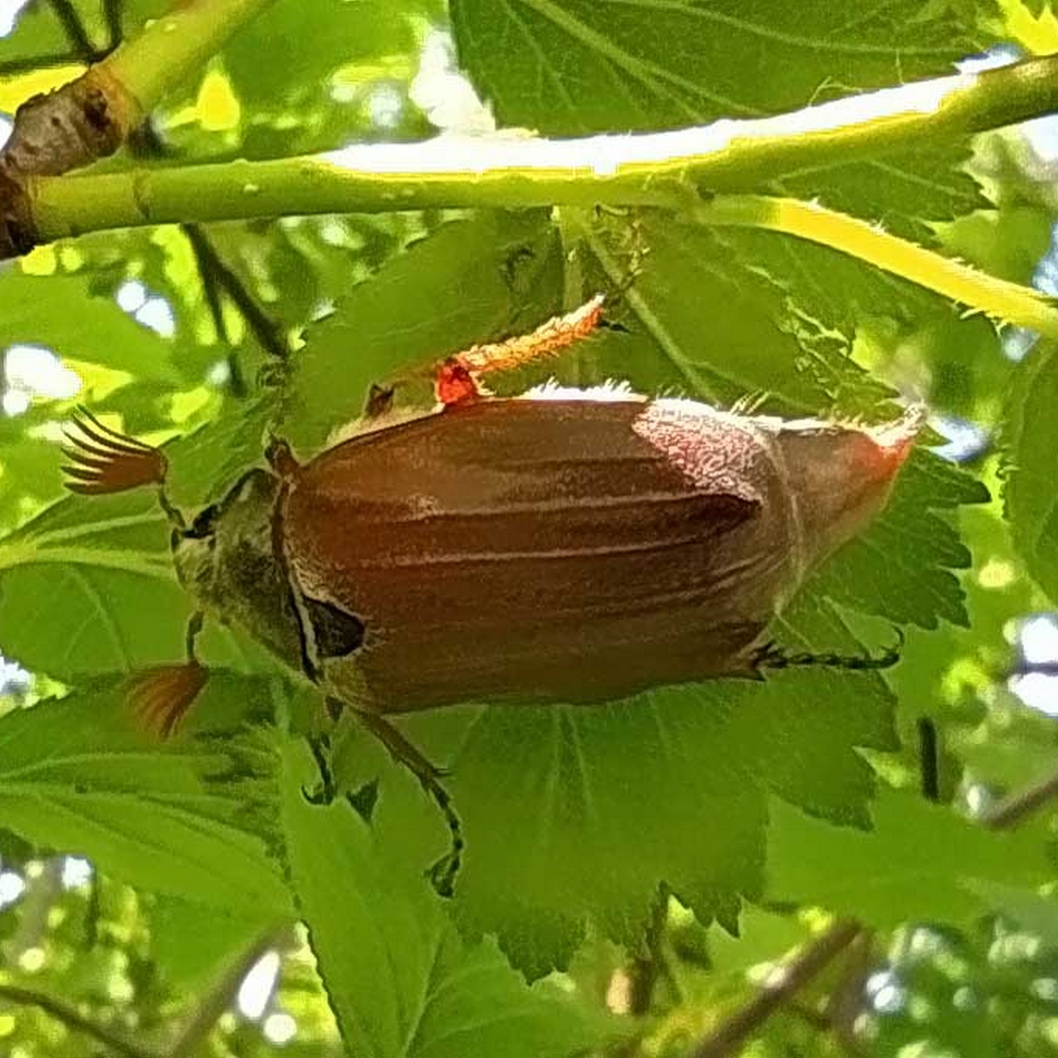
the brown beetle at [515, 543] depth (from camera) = 11.3cm
